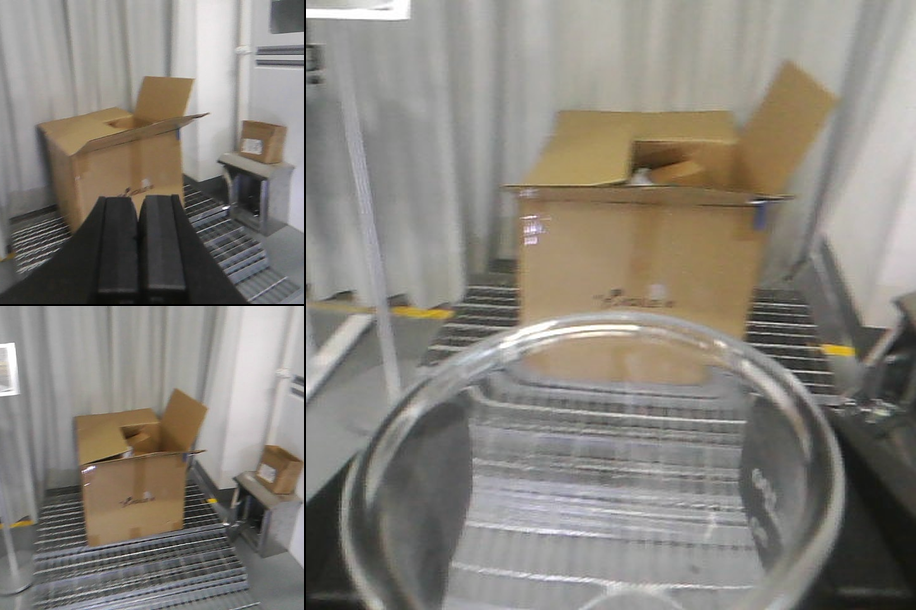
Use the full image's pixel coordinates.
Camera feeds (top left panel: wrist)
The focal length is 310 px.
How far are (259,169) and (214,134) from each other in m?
0.482

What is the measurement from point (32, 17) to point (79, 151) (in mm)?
862

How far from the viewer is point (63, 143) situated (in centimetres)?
124.7

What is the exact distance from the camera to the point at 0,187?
160.2cm

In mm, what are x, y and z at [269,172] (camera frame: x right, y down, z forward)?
(583, 98, 1596)

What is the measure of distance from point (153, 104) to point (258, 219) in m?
0.839

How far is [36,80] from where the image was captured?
1585 mm

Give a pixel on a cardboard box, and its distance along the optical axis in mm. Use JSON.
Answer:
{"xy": [120, 164], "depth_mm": 1227}

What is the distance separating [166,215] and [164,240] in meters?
0.013

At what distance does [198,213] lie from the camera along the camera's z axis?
5.077 feet

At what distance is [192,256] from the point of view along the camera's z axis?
0.081 meters

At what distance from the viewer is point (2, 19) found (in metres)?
1.429

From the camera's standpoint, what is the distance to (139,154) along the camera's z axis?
1262 millimetres

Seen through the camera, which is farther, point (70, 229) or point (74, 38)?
point (74, 38)

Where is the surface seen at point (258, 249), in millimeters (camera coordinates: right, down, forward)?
(464, 428, 1424)

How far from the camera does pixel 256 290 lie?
1334mm

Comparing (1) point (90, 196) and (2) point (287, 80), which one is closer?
(1) point (90, 196)

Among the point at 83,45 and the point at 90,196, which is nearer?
the point at 90,196
